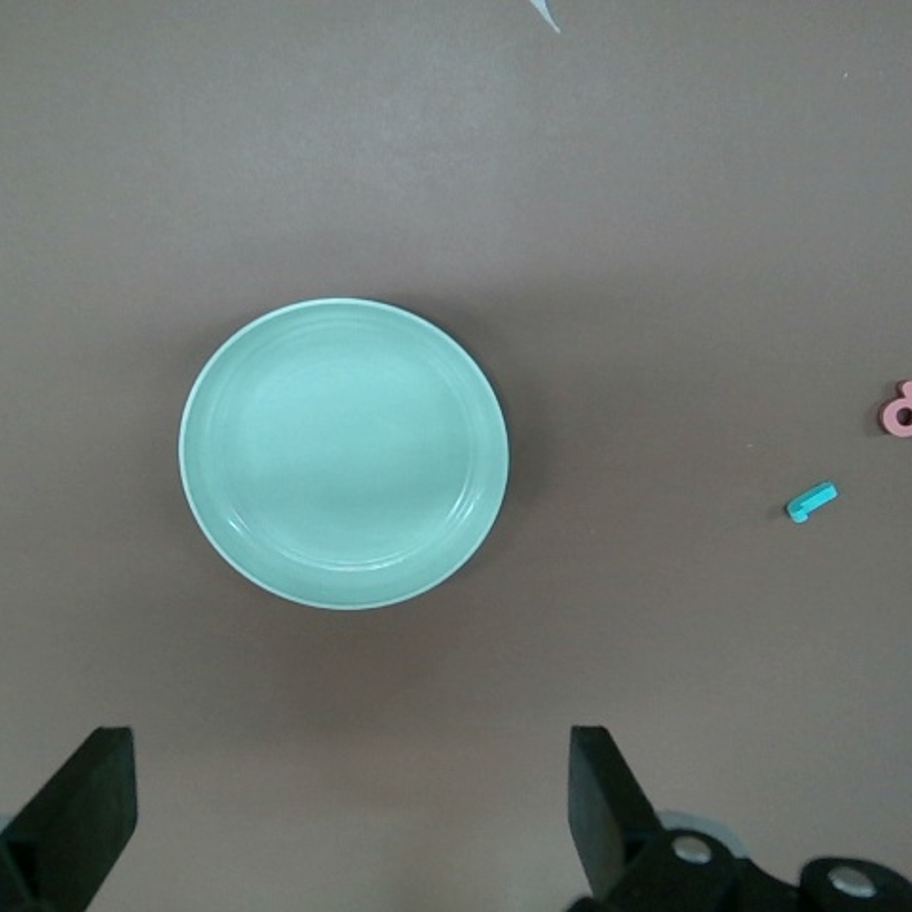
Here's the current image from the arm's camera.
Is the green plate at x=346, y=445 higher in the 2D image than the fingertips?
Yes
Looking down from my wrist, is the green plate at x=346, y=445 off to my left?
Yes
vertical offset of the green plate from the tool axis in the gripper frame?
Up 1.9 inches
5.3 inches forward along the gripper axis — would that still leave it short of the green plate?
Yes
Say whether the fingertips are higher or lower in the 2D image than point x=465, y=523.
Lower
